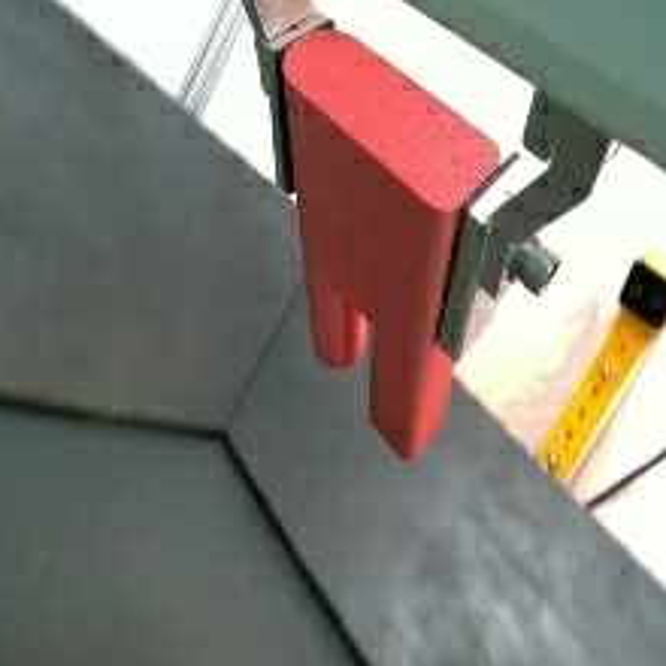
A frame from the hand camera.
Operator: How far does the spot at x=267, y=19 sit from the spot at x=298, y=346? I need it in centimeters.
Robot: approximately 34.7 cm
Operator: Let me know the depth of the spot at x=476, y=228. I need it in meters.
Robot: approximately 0.102 m
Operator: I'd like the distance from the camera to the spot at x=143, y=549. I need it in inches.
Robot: approximately 10.7 in
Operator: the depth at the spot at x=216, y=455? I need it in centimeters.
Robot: approximately 39.7 cm
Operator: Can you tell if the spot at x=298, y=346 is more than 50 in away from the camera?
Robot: no
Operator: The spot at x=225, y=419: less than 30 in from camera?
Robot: yes
